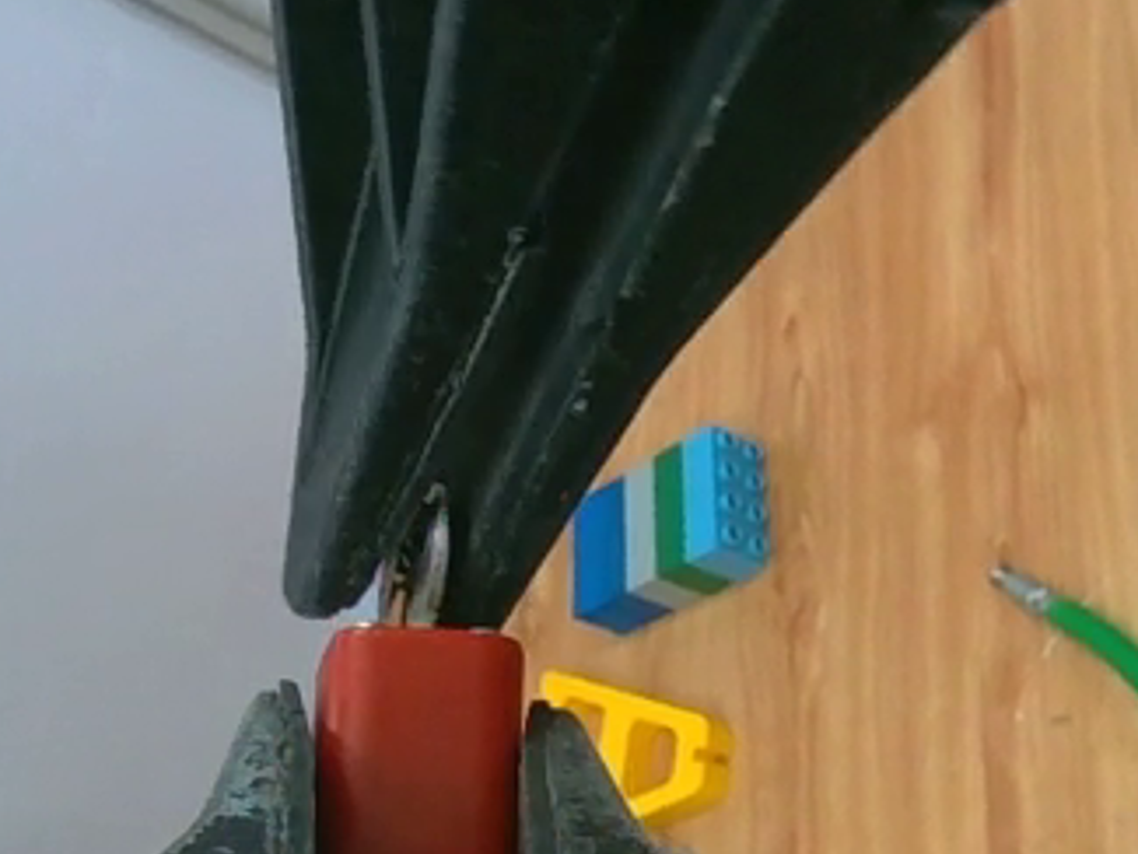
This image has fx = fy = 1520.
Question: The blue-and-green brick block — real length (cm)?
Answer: 10.1 cm.

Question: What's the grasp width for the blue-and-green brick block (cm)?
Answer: 6.8 cm.

